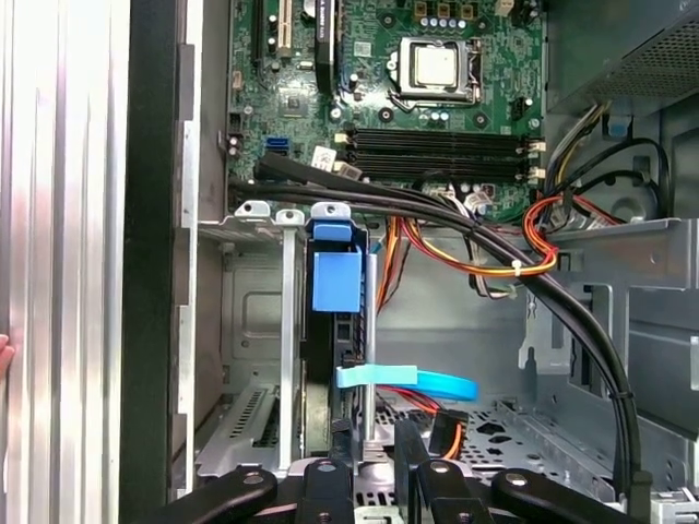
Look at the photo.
The point at (x=646, y=194) is at a depth of 35.6 cm.
The point at (x=188, y=445) is at a depth of 17.6 cm.
The point at (x=565, y=508) is at a depth of 9.2 cm.
The point at (x=199, y=241) is at a depth of 26.6 cm.
The point at (x=433, y=293) is at a depth of 35.3 cm.
The point at (x=464, y=390) is at a depth of 19.1 cm.
The z-distance from the camera to the point at (x=549, y=221) is 34.7 cm.
In the real scene, the point at (x=565, y=508) and the point at (x=199, y=241) are separated by 23.3 cm, point to point.
